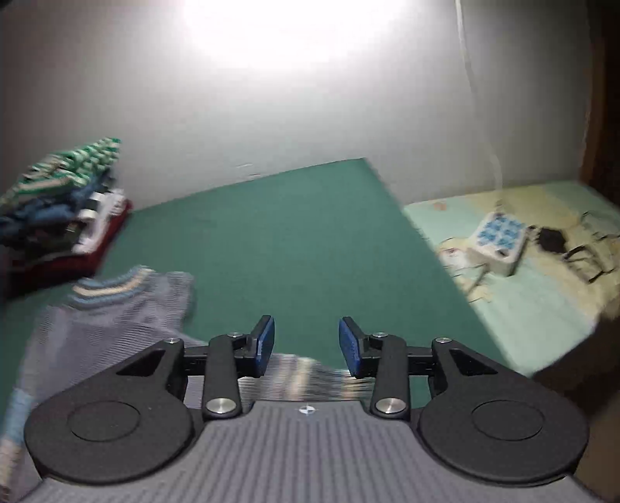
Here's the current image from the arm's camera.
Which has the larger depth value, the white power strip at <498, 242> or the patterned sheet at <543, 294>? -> The white power strip, I'd say.
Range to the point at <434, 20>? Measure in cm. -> 42.6 cm from the camera.
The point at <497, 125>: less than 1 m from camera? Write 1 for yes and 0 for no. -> 1
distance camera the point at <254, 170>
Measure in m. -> Its depth is about 0.571 m.
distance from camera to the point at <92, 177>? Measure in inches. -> Somewhere near 14.7 in.
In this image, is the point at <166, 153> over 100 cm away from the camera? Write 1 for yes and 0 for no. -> 0
